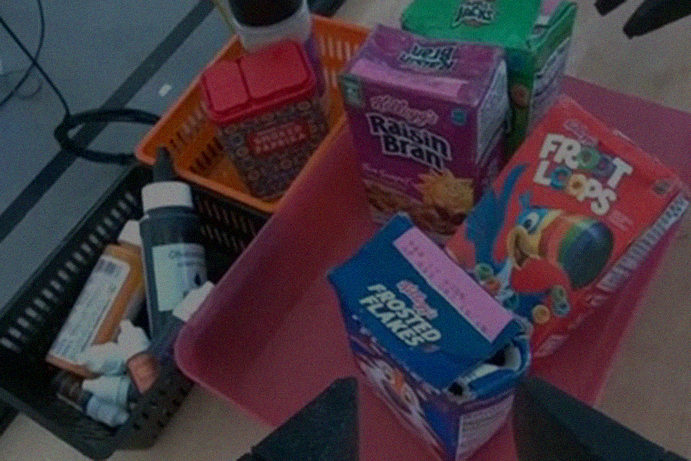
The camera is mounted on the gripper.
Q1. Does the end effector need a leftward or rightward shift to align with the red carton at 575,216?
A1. right

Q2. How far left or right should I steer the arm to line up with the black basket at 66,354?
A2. left 0.184 m

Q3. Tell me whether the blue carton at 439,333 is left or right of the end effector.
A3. right

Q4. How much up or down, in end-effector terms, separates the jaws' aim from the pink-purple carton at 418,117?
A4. up 0.039 m

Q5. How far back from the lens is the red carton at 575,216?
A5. 0.274 m

